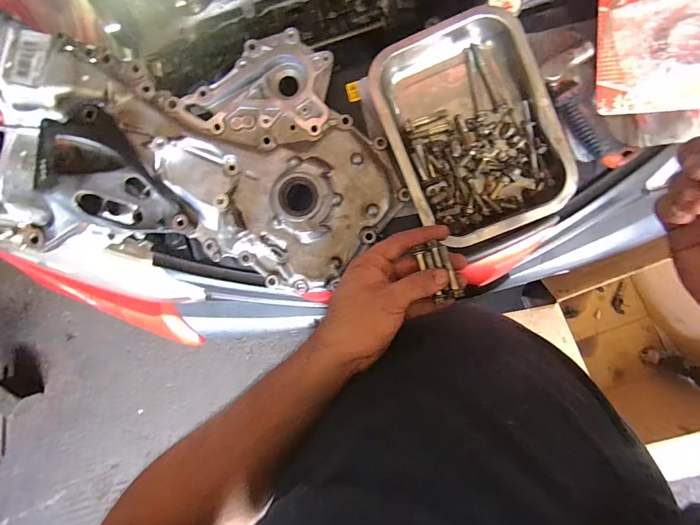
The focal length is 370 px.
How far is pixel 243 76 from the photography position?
0.48m

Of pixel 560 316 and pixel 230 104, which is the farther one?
pixel 560 316

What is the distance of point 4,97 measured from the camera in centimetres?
44.3

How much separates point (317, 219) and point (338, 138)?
0.11 metres

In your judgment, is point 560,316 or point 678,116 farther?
point 560,316

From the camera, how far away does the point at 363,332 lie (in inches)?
11.39

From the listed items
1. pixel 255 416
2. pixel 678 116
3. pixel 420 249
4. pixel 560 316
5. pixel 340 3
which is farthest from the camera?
pixel 560 316

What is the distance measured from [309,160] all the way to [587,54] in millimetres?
354

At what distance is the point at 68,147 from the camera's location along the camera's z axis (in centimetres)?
42.5

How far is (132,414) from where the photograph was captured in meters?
1.69

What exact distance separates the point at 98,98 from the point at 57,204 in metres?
0.14

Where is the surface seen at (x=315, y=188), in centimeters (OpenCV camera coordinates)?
(-4.0, -8.9, 43.5)

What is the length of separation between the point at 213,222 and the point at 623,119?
531mm

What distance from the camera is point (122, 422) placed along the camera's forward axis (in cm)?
168.6

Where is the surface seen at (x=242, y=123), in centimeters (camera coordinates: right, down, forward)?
(-13.9, -18.1, 47.4)

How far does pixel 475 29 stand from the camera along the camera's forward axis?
1.429 ft

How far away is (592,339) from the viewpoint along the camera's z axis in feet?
4.12

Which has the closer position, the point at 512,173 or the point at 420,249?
the point at 420,249

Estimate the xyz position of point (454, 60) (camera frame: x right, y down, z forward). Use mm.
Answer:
(134, -261, 458)

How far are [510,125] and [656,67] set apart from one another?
0.17 m

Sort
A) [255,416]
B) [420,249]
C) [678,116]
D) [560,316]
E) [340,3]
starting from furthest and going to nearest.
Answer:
[560,316]
[340,3]
[678,116]
[420,249]
[255,416]

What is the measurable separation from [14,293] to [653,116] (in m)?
2.34

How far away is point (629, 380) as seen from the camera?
1202 mm
